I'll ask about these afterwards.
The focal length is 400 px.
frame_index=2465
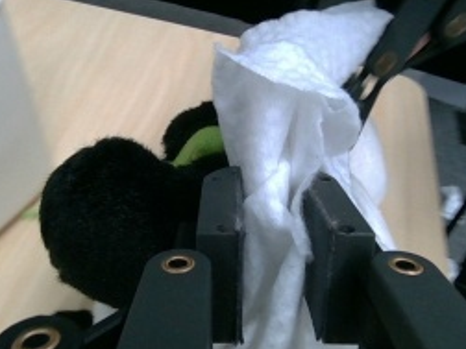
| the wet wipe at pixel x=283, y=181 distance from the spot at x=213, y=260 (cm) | 2.9 |
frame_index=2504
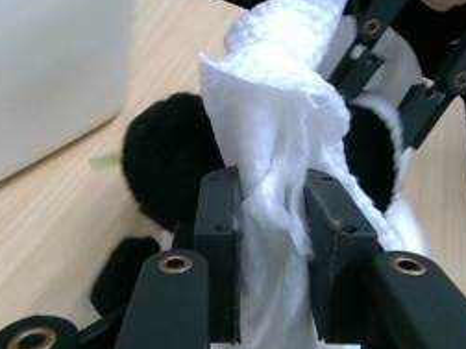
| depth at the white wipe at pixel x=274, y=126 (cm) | 9.7 |
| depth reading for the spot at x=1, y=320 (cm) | 20.8 |
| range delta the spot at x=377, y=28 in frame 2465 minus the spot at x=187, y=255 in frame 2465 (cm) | 7.6 |
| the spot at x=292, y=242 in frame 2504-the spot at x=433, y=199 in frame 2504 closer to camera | spot at x=292, y=242 in frame 2504 |
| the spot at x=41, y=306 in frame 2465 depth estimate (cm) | 24.6 |
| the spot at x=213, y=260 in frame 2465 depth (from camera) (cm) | 7.5 |
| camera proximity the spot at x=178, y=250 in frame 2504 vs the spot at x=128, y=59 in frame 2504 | spot at x=178, y=250 in frame 2504 |
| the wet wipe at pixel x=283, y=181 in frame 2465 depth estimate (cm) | 9.5 |
